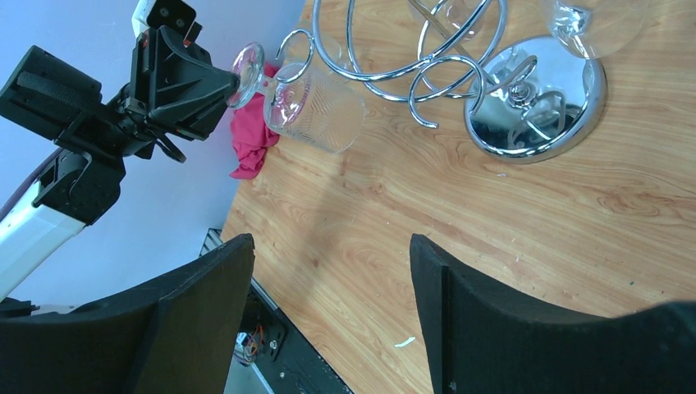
Not the pixel distance, the real one: how far is the spot at pixel (400, 293) from the spot at pixel (211, 108)?
Answer:
A straight line from the spot at pixel (400, 293) to the spot at pixel (211, 108) would be 32.6cm long.
Determine the distance from the spot at pixel (166, 281) to the spot at pixel (110, 196).
Answer:
The vector from the spot at pixel (166, 281) to the spot at pixel (110, 196) has a length of 36.8cm.
How far apart are the spot at pixel (75, 242) and the spot at pixel (281, 229) in real space, point to point?
Answer:
The Euclidean distance from the spot at pixel (75, 242) to the spot at pixel (281, 229) measures 43.8cm.
distance camera the spot at pixel (400, 293)
Answer:
Looking through the camera, the spot at pixel (400, 293) is about 47.3cm away.
Estimate depth: the spot at pixel (281, 229).
Answer:
Along the camera's viewing axis, the spot at pixel (281, 229) is 68.5cm out.
I want to know how far the spot at pixel (75, 242) is from the camera.
Answer:
Relative to the camera, the spot at pixel (75, 242) sits at a depth of 72.2cm.
